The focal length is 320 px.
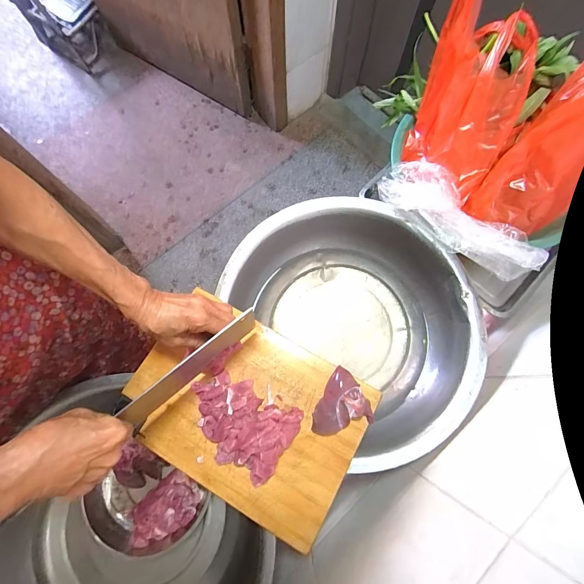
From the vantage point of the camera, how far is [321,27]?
122.8 centimetres

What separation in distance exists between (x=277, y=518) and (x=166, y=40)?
1.606 m

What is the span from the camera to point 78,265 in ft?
1.116

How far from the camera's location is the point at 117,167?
138.2cm

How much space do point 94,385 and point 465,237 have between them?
623 millimetres

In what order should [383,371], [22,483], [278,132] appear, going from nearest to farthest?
[22,483]
[383,371]
[278,132]

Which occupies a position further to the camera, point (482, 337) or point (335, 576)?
point (482, 337)

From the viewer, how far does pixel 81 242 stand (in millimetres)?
339

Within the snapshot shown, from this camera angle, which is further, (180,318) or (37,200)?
(180,318)

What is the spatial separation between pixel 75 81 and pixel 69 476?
1.868 meters

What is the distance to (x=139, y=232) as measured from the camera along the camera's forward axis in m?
1.254

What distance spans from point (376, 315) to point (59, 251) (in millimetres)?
515

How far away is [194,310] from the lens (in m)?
0.405

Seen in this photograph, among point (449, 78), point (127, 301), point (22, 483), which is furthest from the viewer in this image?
point (449, 78)

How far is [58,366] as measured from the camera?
0.441m

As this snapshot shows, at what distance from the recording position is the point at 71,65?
1.570 metres

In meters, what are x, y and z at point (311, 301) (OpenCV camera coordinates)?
(0.039, 0.019, 0.647)

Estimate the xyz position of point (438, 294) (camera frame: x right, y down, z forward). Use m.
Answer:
(0.266, 0.005, 0.581)

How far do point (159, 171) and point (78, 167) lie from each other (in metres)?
0.326

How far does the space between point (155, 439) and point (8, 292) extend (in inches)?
10.13

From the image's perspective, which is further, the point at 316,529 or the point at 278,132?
the point at 278,132

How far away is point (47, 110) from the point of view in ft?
4.867

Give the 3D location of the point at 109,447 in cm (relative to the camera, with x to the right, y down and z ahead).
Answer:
(-17.9, 15.3, 31.3)
